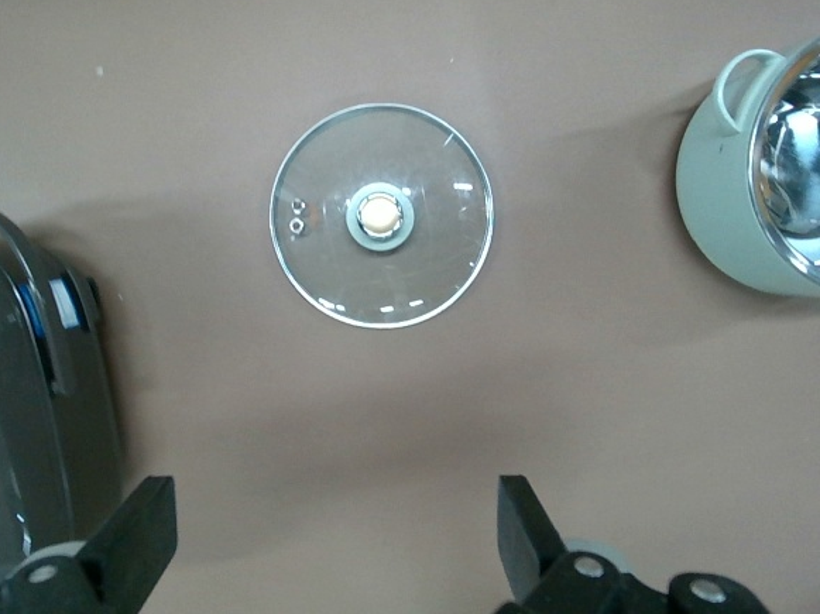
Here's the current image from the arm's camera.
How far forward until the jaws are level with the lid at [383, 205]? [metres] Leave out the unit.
0.381
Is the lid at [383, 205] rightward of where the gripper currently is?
yes
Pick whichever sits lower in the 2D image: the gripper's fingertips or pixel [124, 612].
pixel [124, 612]
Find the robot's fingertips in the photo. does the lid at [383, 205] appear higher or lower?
higher
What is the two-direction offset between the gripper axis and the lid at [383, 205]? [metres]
0.020 right; 0.103 up
